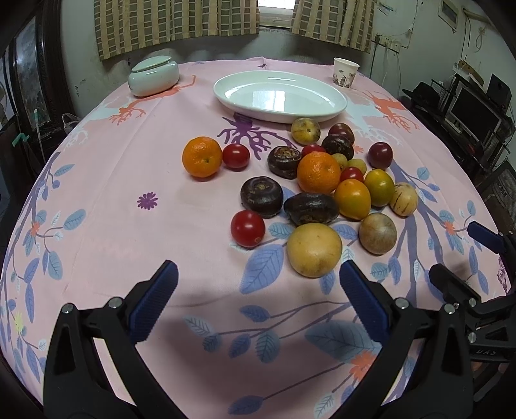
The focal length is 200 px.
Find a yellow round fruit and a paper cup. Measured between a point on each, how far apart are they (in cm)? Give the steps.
Yellow round fruit: pixel (313, 250), depth ≈ 14.0 cm
Paper cup: pixel (345, 73), depth ≈ 39.7 cm
Gap in the image plane ≈ 42.1 cm
Depth gap = 39.7 − 14.0 = 25.7 cm
Distance = √(gap in the image plane² + depth gap²) = √(42.1² + 25.7²) = 49.3 cm
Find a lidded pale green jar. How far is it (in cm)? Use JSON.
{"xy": [153, 75], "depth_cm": 34.4}
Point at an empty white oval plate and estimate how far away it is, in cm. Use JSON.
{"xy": [279, 96], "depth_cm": 36.1}
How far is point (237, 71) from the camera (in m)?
0.456
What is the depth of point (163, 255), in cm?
16.0
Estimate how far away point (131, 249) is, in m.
0.158
